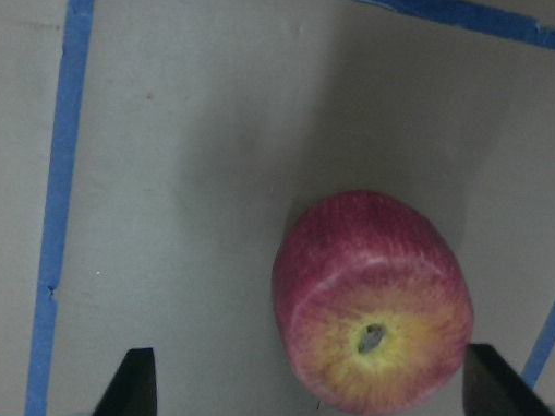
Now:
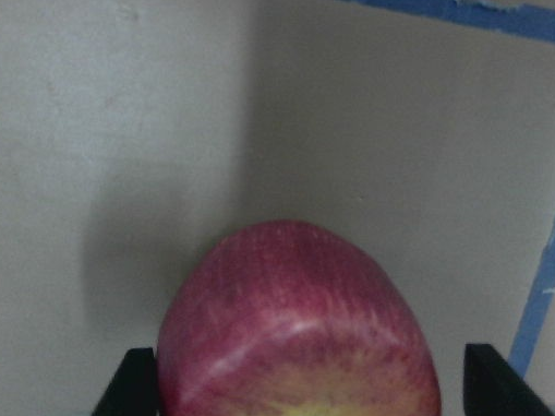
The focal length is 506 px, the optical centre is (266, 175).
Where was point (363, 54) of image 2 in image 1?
[460, 65]
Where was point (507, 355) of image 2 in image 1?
[547, 313]
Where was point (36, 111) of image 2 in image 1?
[220, 94]
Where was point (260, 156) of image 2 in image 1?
[373, 137]
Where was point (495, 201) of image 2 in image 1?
[552, 185]
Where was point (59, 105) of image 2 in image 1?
[236, 91]
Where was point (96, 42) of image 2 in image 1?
[267, 47]
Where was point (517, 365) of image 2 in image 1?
out of view
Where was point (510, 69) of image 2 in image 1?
out of view
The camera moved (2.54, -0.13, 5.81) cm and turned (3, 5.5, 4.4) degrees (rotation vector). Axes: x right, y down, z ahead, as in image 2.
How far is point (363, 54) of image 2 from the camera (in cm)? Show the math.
In image 1: (460, 65)
Lens distortion: small
With the camera's turn undone = (460, 65) rotated by (-3, -5.5, -4.4) degrees = (397, 83)
Parallax in x = 397 - 363 = 34 px
Pixels from centre = 397 - 266 = 131 px
Depth = (focal length * move right - pixels from centre * move ahead) / parallax = (506 * 2.54 - 131 * 5.81) / 34 = (1285.24 - 761.11) / 34 = 524.13 / 34 = 15.4 cm
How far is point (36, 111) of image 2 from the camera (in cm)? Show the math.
In image 1: (220, 94)
Lens distortion: small
With the camera's turn undone = (220, 94) rotated by (-3, -5.5, -4.4) degrees = (166, 126)
Parallax in x = 166 - 36 = 130 px
Pixels from centre = 166 - 266 = -100 px
Depth = (focal length * move right - pixels from centre * move ahead) / parallax = (506 * 2.54 - (-100) * 5.81) / 130 = (1285.24 - (-581)) / 130 = 1866.24 / 130 = 14.4 cm
